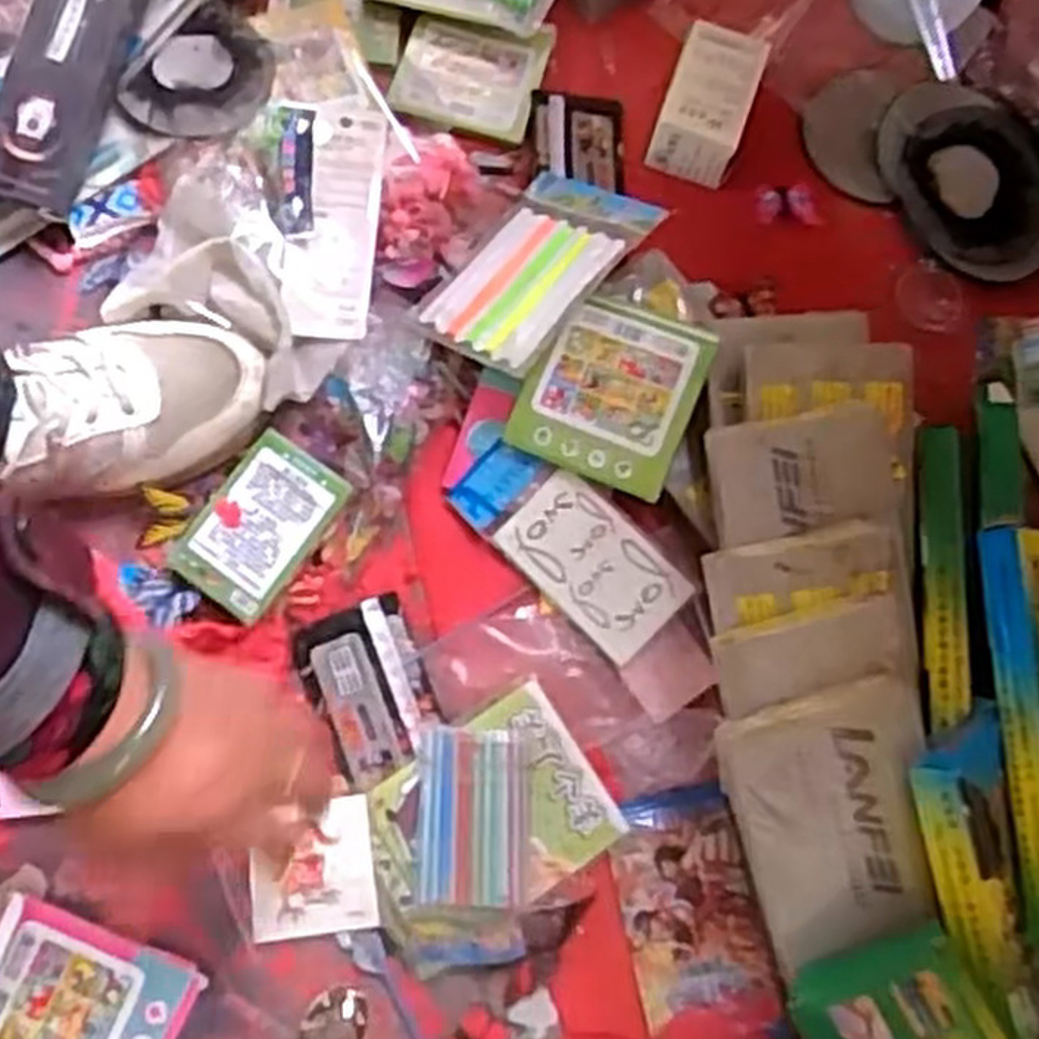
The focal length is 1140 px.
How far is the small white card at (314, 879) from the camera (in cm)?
56.6
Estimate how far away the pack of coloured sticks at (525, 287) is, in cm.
64.3
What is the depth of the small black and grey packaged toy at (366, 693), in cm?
59.3
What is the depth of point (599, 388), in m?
0.603
